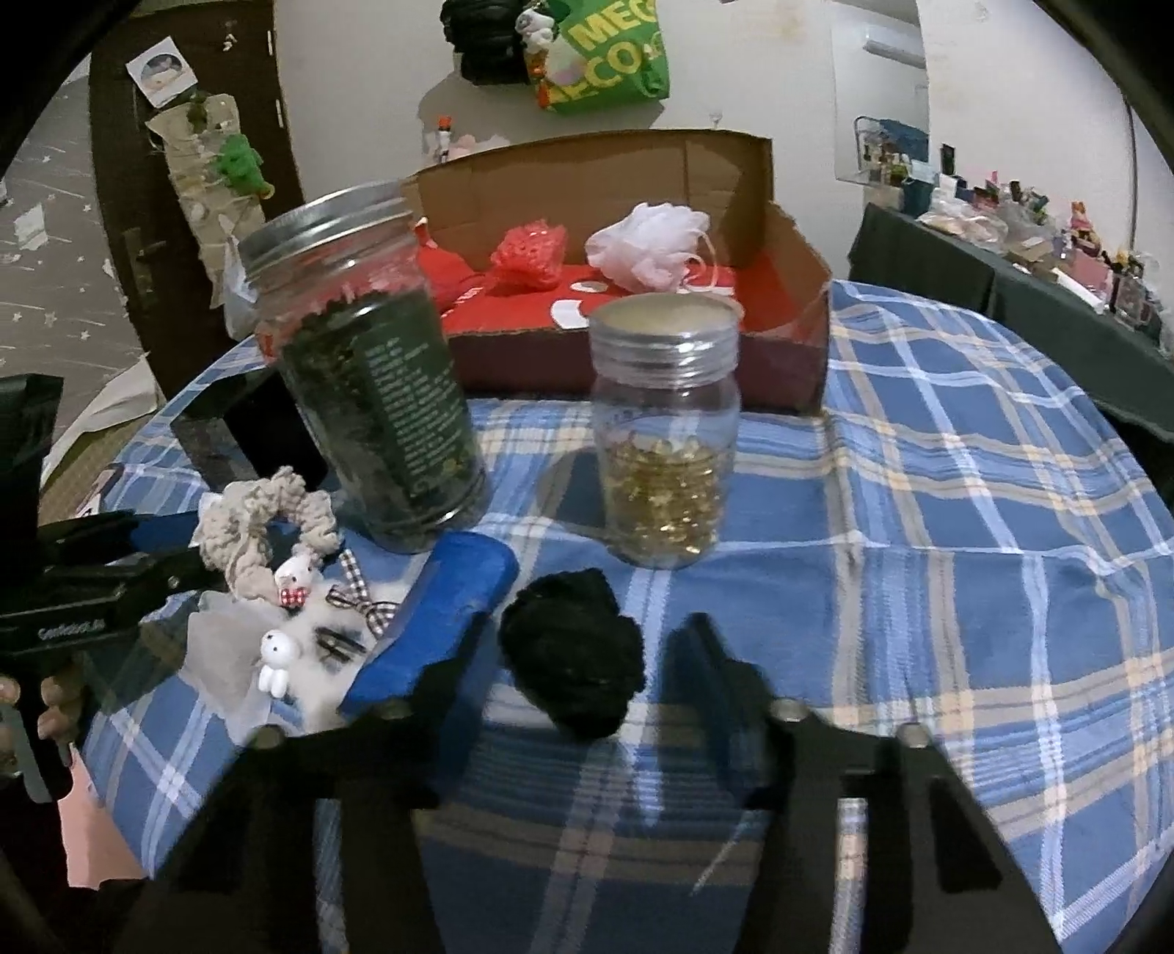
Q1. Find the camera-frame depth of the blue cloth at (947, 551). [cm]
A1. 12.2

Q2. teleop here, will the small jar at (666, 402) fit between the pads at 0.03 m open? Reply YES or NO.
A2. NO

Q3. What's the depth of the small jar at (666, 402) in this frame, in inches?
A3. 4.3

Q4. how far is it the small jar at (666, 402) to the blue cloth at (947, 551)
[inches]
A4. 4.6

